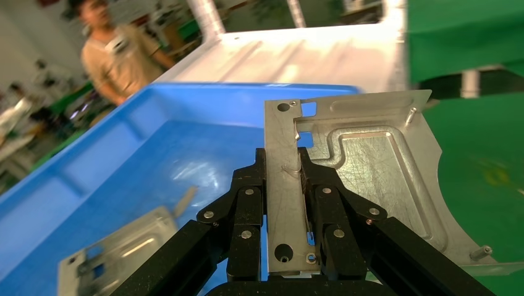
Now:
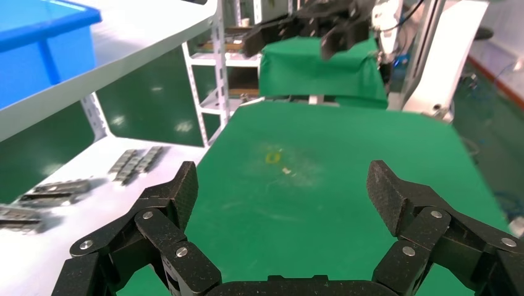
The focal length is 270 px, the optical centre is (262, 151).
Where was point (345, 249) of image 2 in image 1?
out of view
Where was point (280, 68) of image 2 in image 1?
[426, 48]
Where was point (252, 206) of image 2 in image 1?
[504, 246]
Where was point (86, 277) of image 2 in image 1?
on the gripper
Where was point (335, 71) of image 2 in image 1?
[506, 32]
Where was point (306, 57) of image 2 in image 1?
[460, 27]
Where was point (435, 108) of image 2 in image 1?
out of view
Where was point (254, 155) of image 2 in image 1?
[467, 175]
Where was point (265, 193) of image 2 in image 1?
[513, 228]
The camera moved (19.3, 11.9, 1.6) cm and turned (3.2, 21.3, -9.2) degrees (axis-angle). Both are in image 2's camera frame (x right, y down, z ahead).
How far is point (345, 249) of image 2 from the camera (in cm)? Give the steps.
Same point in image 1: out of view, so can't triangulate
Estimated depth ≈ 42.3 cm
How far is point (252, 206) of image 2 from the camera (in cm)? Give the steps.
Same point in image 1: (504, 246)
Lens distortion: small
Corrected for the turn = (504, 246) rotated by (-3.2, -21.3, 9.2) degrees = (352, 266)
Shift in x = 352 − 252 = 100 px
Pixels from centre = 352 − 262 = 90 px
Depth = (focal length × move right − pixels from centre × move ahead) / shift = (270 × 19.3 − 90 × 1.6) / 100 = (5211 − 144) / 100 = 5067 / 100 = 50.7 cm
